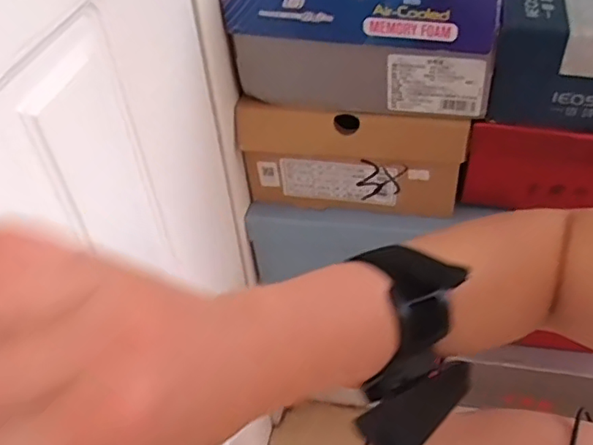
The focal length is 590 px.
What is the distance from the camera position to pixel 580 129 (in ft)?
1.680

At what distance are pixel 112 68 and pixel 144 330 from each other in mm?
225

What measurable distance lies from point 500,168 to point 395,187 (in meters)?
0.107

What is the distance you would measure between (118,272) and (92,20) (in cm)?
20.0

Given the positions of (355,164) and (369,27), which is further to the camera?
(355,164)

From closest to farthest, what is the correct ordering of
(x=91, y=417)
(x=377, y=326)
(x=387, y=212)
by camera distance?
(x=91, y=417) → (x=377, y=326) → (x=387, y=212)

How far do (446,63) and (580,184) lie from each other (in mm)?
191

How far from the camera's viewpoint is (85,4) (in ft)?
1.122

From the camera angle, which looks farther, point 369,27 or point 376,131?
point 376,131

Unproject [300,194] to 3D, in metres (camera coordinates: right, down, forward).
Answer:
(0.006, -0.029, 0.627)

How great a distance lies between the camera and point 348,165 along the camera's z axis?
58.6 cm

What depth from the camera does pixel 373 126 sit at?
543 millimetres

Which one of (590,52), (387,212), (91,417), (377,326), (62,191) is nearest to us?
(91,417)

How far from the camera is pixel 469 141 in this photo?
1.771 feet

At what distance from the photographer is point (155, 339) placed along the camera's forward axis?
0.192m

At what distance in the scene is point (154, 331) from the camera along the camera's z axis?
19.5 cm

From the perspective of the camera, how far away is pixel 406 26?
18.63 inches

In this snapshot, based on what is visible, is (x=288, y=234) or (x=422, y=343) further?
(x=288, y=234)

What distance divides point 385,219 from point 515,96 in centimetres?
18.2

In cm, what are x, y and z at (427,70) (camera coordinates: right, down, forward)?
(11.4, -13.1, 50.1)

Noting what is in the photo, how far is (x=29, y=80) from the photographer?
0.307 meters

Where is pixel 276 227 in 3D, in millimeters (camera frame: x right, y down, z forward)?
(-19, 6, 632)

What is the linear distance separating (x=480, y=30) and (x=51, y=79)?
315 millimetres
